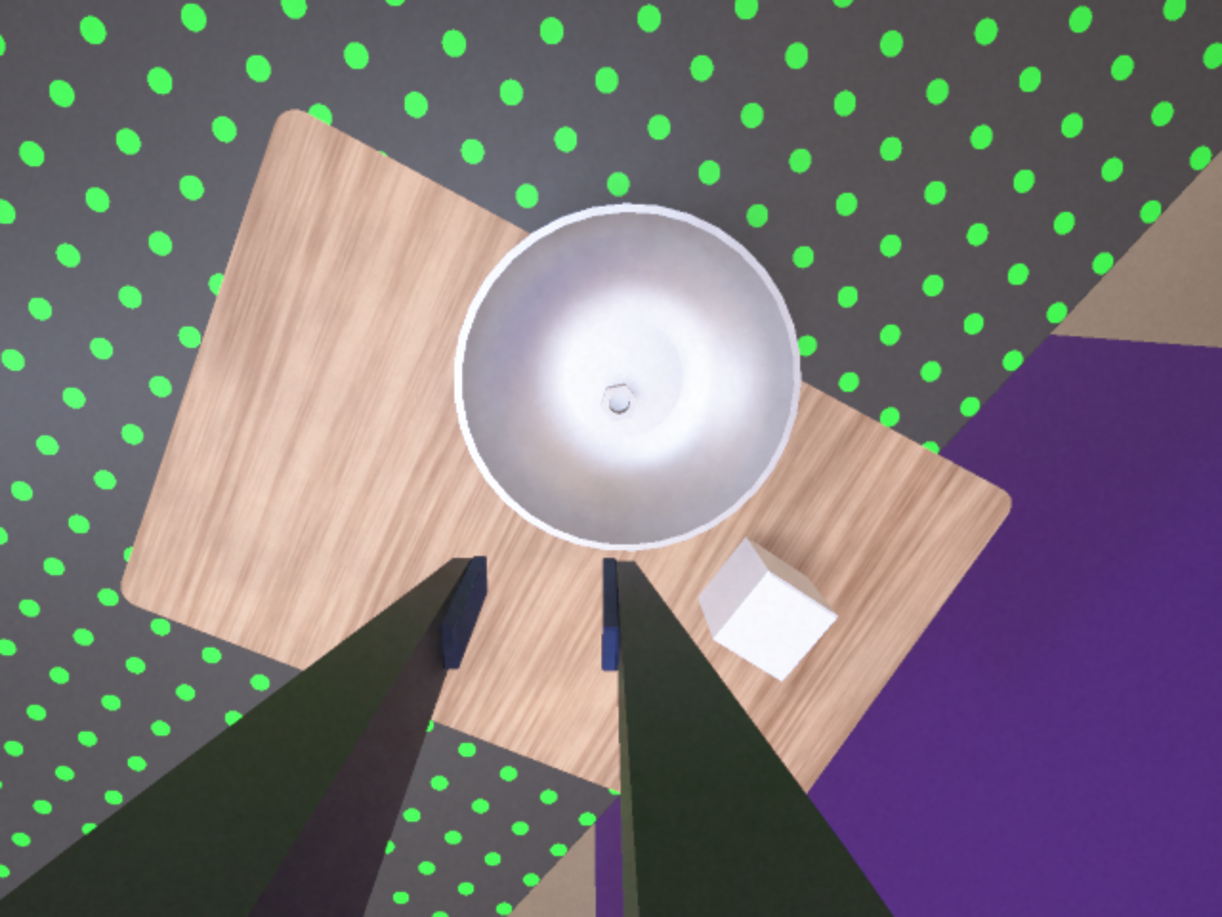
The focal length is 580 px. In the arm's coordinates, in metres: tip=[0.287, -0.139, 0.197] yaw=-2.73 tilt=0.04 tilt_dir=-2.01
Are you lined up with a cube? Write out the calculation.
Cube: at (764, 610)
Going straight down, the gripper lands at: (570, 402)
Offset right in the picture ≈ 0.093 m
Offset up in the picture ≈ -0.092 m
Picture right, in the arm's axes = (cos(yaw), sin(yaw)) = (cos(-2.73), sin(-2.73)) = (-0.916, -0.400)
Picture up, in the arm's axes = (-sin(yaw), cos(yaw)) = (0.400, -0.916)
Move = offset right · picture right + offset up · picture up = 0.093 · (-0.916, -0.400) + (-0.092) · (0.400, -0.916) = (-0.122, 0.047) m
Goal = tip + move = (0.287, -0.139) + (-0.122, 0.047) = (0.165, -0.092) m
Distance to move = √((-0.122)² + 0.047²) = 0.131 m
Lined up (within 0.02 m)? 0.131 ≥ 0.02, so no
